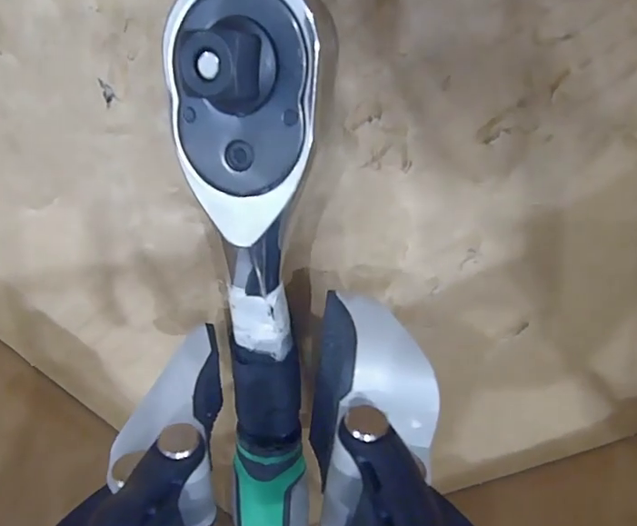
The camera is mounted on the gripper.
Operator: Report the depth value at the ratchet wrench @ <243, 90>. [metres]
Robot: 0.085 metres
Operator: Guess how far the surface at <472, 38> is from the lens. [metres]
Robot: 0.099 metres
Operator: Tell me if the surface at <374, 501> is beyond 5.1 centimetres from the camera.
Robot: yes
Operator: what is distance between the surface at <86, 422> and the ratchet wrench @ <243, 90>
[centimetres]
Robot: 15.8 centimetres
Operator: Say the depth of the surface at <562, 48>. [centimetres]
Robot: 9.9 centimetres
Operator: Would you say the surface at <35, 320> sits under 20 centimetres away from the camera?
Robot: yes
